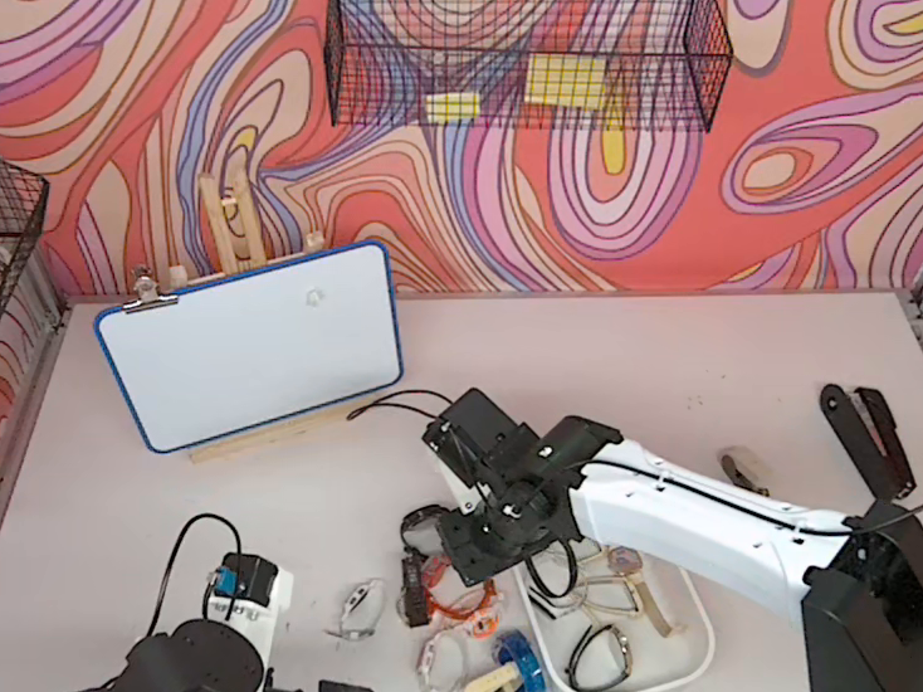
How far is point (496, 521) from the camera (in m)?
0.750
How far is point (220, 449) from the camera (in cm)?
103.9
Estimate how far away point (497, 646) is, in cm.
88.9
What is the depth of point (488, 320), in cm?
125.9
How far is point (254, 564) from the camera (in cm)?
60.8
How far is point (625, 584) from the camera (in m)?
0.935
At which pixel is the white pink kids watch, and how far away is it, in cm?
(438, 663), 90.5 cm
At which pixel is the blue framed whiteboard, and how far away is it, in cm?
(248, 350), 91.2 cm
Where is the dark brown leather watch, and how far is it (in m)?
(414, 590), 0.906 m
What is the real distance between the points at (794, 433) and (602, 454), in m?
0.533
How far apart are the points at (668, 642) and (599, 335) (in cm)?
47.8
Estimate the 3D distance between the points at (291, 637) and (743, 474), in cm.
52.0
